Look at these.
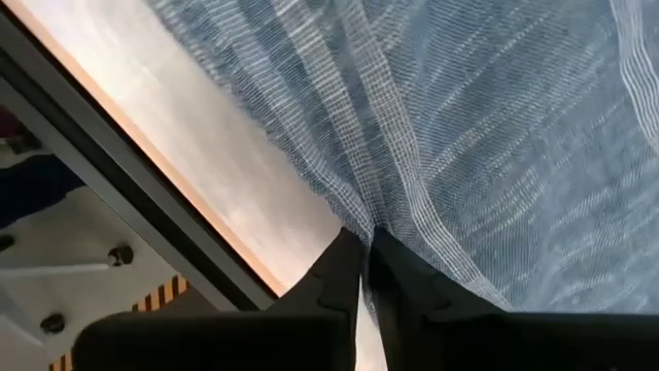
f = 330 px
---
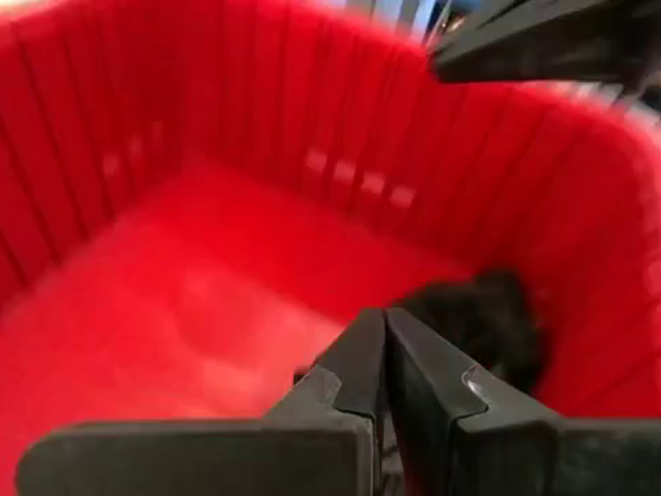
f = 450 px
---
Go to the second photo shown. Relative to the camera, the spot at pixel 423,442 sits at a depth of 3 inches.
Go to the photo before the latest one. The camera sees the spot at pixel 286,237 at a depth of 4 inches.
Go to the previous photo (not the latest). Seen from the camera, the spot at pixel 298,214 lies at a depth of 4 inches.
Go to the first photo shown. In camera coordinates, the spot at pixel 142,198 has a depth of 4 inches.
